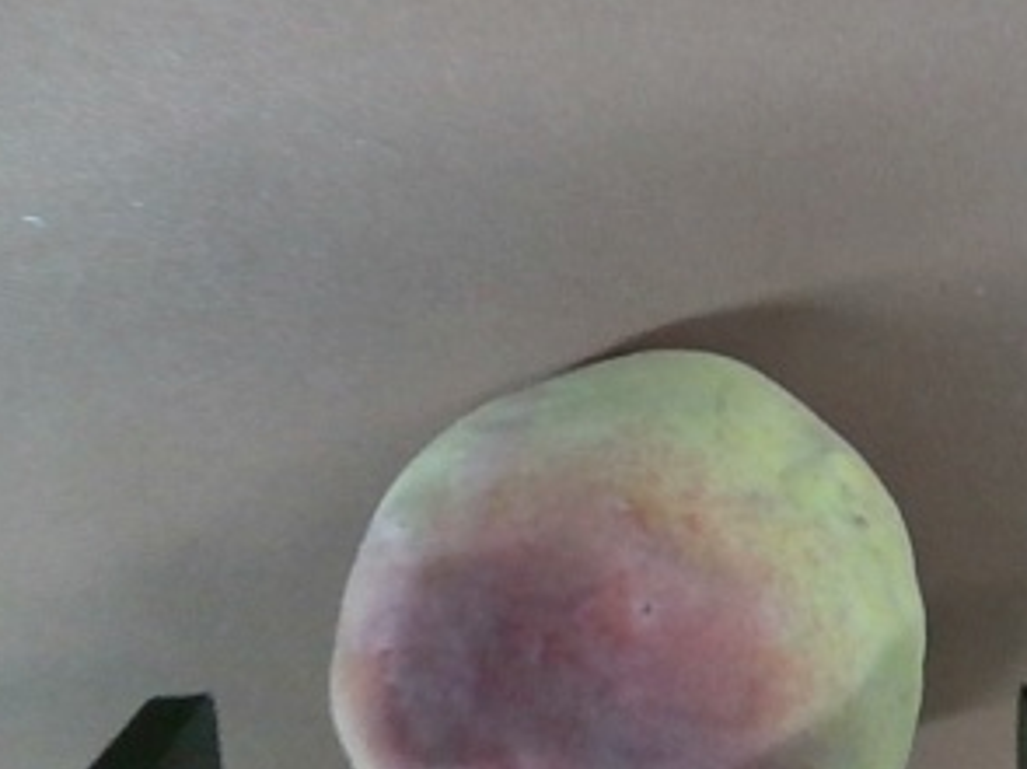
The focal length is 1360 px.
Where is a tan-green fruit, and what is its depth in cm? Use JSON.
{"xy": [637, 634], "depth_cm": 15.0}
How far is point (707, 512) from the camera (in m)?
0.157
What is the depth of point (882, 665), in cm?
16.3
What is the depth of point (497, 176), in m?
0.202
